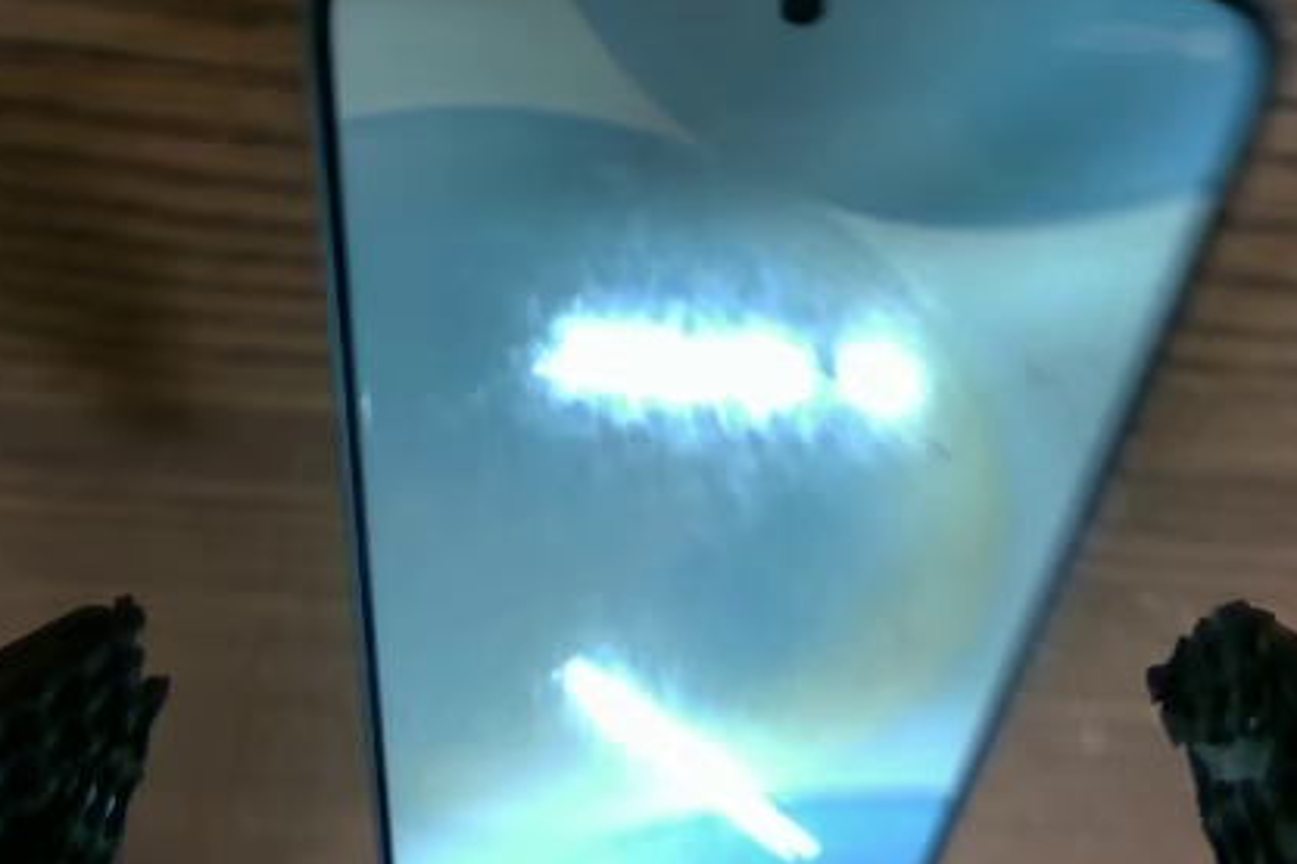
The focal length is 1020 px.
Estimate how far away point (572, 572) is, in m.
0.123
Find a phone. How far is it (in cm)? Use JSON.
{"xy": [774, 176], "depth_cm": 9.6}
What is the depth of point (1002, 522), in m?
0.118
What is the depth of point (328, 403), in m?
0.112
